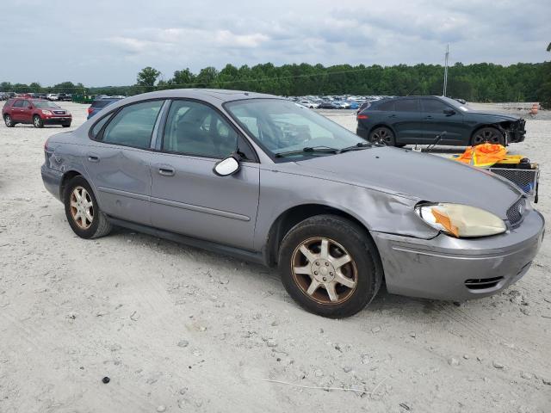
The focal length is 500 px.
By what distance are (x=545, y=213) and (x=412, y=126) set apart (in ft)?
26.0

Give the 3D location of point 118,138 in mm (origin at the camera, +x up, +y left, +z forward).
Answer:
(654, 1501, 4805)

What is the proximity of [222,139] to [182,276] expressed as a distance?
1.22 metres

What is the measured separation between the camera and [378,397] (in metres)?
2.66

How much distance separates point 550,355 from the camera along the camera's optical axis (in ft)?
10.0

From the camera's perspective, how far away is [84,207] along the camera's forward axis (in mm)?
5152

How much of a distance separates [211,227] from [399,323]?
160 cm

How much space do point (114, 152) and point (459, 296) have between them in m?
3.27

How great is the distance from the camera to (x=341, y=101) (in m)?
70.9

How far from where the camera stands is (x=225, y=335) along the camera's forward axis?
3303 millimetres

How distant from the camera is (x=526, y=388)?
8.96 ft

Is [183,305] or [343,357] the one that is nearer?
[343,357]

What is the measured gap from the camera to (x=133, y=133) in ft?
15.3

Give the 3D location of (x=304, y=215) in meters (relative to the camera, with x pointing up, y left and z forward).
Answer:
(-0.07, -0.21, 3.72)

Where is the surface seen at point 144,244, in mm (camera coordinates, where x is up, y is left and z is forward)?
(-391, 1339, 5129)

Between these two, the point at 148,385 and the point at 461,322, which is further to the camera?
the point at 461,322

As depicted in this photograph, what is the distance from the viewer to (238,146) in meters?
3.87

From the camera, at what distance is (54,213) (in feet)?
21.2

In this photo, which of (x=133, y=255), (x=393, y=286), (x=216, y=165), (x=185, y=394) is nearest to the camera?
(x=185, y=394)

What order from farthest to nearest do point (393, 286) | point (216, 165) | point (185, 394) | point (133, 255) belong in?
point (133, 255) > point (216, 165) > point (393, 286) > point (185, 394)

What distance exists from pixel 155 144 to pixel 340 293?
213cm

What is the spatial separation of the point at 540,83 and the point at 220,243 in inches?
3002

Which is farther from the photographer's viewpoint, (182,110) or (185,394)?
(182,110)
